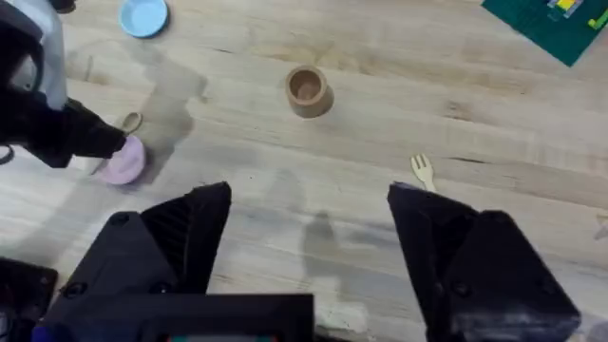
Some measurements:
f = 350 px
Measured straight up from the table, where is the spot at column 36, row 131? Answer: about 0.183 meters
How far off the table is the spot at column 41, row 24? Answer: about 0.237 meters
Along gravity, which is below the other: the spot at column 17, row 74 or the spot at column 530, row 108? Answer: the spot at column 530, row 108
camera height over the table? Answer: about 0.508 meters
